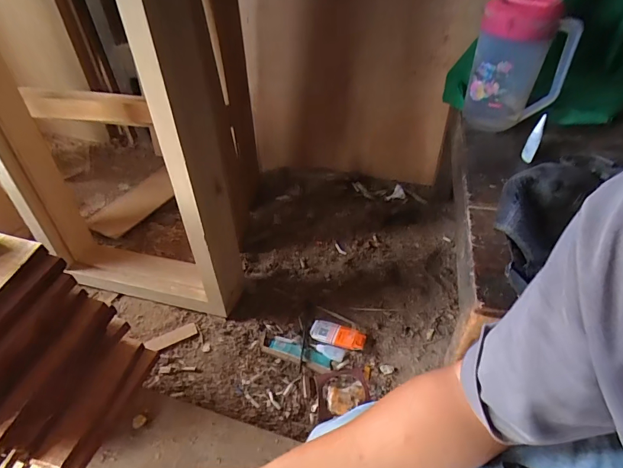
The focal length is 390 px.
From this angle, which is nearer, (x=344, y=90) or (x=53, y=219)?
(x=53, y=219)

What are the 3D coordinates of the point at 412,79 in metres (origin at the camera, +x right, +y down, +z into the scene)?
(0.289, -0.445, 1.109)

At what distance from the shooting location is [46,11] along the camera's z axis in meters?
1.107

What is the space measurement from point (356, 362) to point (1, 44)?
1.425 m

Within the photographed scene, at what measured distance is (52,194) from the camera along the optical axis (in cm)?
99.1

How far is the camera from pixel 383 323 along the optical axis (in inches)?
36.10

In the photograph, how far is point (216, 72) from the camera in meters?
0.814

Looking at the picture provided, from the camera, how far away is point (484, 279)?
0.550 metres

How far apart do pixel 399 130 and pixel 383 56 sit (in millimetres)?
353

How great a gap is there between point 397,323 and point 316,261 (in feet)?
0.907

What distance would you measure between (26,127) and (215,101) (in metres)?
0.416

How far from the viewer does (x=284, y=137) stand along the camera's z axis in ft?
4.010

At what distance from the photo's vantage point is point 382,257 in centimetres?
106.9

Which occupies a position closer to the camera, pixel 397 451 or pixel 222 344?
pixel 397 451

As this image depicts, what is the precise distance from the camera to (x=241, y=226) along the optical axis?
1108 mm

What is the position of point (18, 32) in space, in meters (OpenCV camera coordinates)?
(-0.888, -0.609, 1.165)

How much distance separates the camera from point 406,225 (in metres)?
1.136

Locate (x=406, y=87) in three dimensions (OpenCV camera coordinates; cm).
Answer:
(28.6, -43.9, 116.0)

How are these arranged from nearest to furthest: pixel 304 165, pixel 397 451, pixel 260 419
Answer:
pixel 397 451 → pixel 260 419 → pixel 304 165

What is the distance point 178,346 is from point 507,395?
2.434ft

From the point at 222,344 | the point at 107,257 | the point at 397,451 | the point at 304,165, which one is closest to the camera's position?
the point at 397,451

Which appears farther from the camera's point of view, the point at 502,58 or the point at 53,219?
the point at 53,219

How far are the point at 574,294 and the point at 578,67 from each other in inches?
33.69
